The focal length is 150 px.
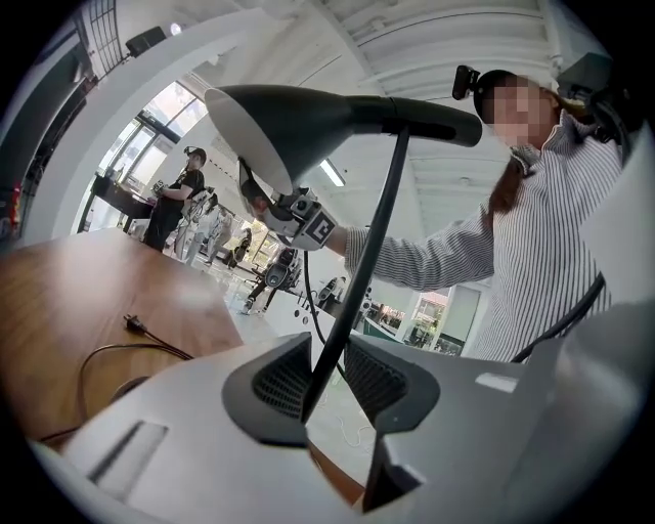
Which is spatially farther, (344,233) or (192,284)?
(192,284)

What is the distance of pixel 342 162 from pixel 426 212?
1.75m

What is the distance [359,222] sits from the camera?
4.15m

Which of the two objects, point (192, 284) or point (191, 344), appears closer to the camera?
point (191, 344)

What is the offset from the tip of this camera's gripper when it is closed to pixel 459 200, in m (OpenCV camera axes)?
(1.979, -0.965, 1.715)

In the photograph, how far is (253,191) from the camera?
196 mm

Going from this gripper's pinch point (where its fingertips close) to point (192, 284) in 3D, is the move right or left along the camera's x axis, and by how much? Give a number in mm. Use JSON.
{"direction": "left", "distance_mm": 557}

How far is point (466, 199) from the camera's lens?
5.675 feet

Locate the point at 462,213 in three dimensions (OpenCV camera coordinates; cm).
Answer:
(221.2, -77.3, 200.3)

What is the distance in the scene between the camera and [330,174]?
2.29 meters

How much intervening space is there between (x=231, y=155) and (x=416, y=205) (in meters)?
4.39

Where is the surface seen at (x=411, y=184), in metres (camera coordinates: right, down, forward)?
(1.247, -1.117, 1.977)

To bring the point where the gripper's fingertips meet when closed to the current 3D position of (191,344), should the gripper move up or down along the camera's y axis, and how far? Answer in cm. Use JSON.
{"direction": "down", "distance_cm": 12.4}

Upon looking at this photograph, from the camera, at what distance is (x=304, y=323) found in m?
2.10

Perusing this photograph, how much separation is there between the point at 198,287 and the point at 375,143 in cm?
239.8

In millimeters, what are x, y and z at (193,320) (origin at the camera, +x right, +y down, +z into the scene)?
(-350, 159, 316)

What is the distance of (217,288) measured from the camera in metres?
0.64

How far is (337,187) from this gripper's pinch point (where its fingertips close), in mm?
3418

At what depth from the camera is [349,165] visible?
236.7 centimetres

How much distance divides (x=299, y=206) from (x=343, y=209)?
12.732 ft

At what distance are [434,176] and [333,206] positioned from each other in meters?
2.37

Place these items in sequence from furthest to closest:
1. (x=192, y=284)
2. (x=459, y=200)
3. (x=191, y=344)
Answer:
(x=459, y=200), (x=192, y=284), (x=191, y=344)

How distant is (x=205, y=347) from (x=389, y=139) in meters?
2.41

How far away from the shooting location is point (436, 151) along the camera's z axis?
1.40 metres

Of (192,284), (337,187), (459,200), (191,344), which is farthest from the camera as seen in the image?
(337,187)

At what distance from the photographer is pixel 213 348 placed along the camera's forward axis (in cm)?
27.2
